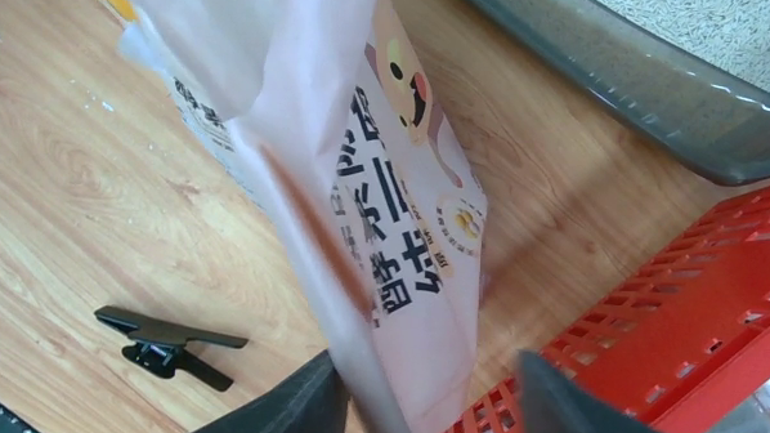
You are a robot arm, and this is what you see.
Would you say the litter box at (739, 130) is less than 0.5 m from the gripper's fingertips? Answer yes or no. -> yes
In order to align with the red basket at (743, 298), should the arm translate left or right? -> right
What lateral offset separates the printed paper litter bag at (287, 65) from the gripper's fingertips? -> left 0.030 m
Please estimate how far the red basket lies ahead of the gripper tips along its pointing axis. -> 0.071 m
